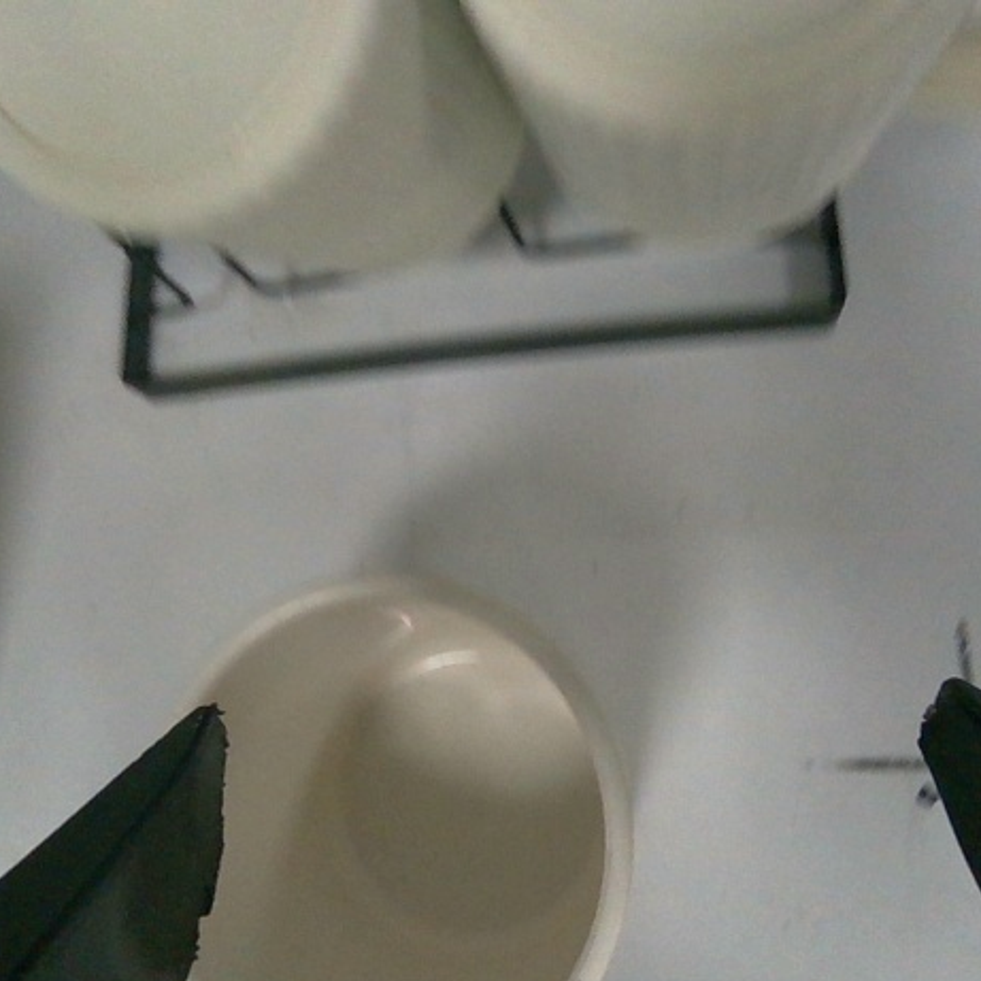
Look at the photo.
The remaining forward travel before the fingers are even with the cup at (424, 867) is 0.075 m.
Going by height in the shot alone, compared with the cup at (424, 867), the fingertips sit higher.
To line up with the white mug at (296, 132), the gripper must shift left.
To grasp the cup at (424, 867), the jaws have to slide left.
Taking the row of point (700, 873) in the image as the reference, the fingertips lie above it.
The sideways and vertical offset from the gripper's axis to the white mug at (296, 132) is 0.033 m left and 0.058 m up.
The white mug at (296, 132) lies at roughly 0.119 m from the camera.
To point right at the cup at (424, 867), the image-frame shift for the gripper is down.
